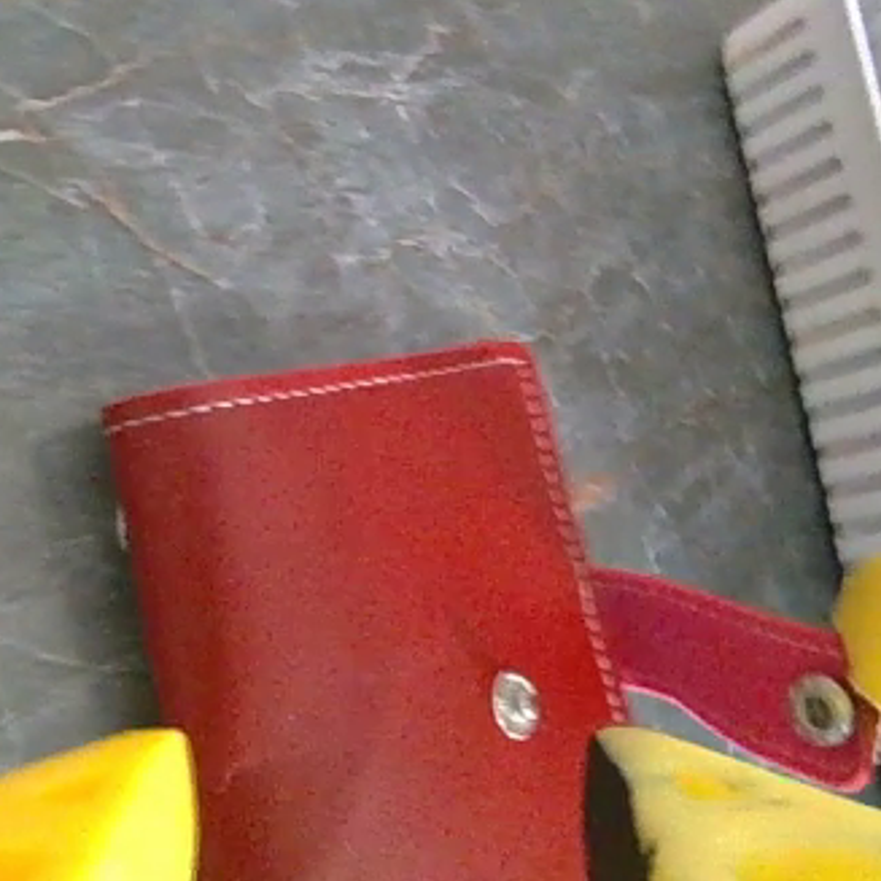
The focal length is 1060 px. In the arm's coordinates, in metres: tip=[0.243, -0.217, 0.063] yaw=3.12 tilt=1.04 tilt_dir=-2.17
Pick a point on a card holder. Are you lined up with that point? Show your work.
Card holder: at (338, 639)
Going straight down, the gripper lands at: (103, 791)
Offset right in the image ~ 0.021 m
Offset up in the image ~ 0.018 m
Image right, in the arm's axes = (cos(yaw), sin(yaw)) = (cos(3.12), sin(3.12)) = (-1.000, 0.022)
Image up, in the arm's axes = (-sin(yaw), cos(yaw)) = (-0.022, -1.000)
Move = offset right * image right + offset up * image up = 0.021 * (-1.000, 0.022) + 0.018 * (-0.022, -1.000) = (-0.021, -0.018) m
New position = tip + move = (0.243, -0.217) + (-0.021, -0.018) = (0.222, -0.235) m
Length of the move = sqrt((-0.021)**2 + (-0.018)**2) = 0.028 m
Lined up (within 0.02 m)? 0.028 >= 0.02, so no
